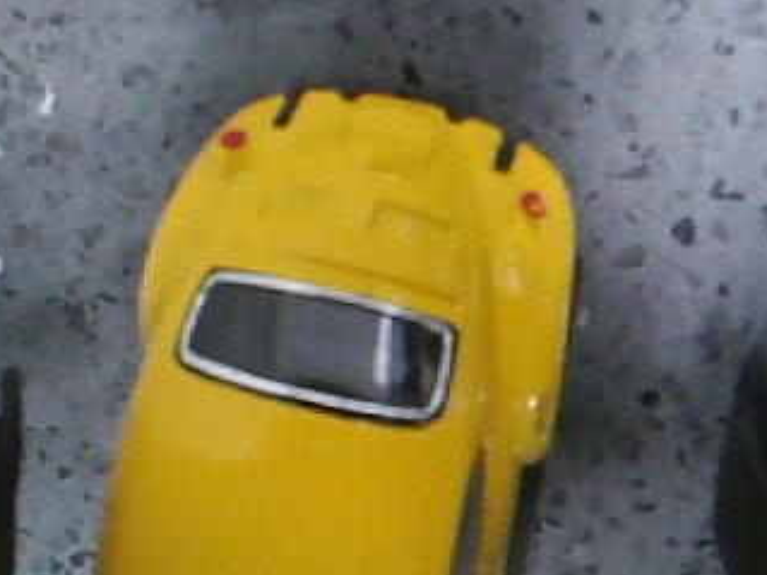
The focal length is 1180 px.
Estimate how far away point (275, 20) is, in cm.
13.9
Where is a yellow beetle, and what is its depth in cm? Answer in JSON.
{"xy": [357, 299], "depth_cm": 10.9}
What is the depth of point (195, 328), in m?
0.113
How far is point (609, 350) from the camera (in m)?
0.136
